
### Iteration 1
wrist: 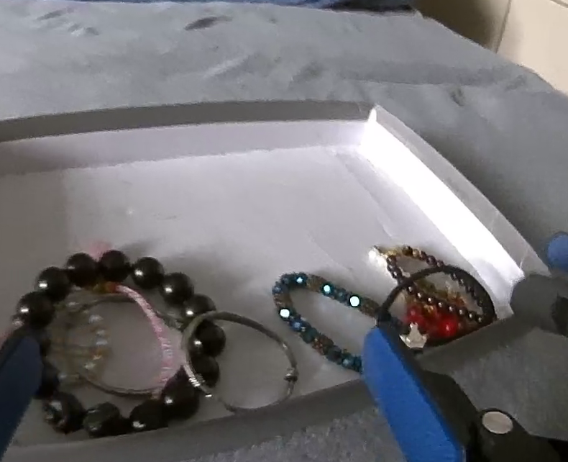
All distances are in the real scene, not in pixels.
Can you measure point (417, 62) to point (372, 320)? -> around 527 mm

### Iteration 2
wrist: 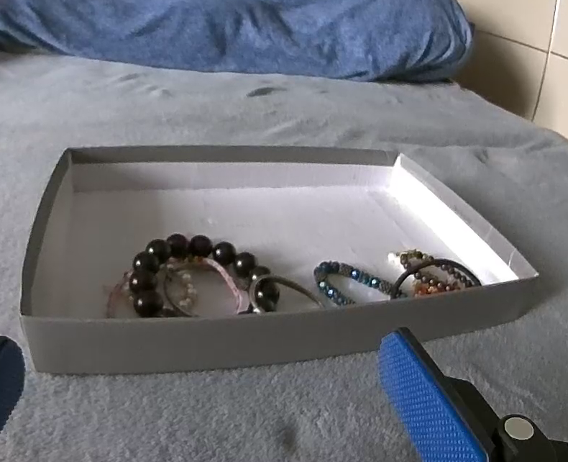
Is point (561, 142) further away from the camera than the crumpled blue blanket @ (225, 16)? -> no
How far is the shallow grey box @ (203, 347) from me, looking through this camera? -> around 185 mm
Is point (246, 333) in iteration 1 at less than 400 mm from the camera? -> yes
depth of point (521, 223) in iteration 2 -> around 404 mm
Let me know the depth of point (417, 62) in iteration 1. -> around 611 mm
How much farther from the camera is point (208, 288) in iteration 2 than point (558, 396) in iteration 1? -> 62 mm
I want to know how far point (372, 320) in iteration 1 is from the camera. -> around 201 mm
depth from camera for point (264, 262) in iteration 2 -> around 279 mm
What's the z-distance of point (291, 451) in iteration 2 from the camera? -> around 166 mm
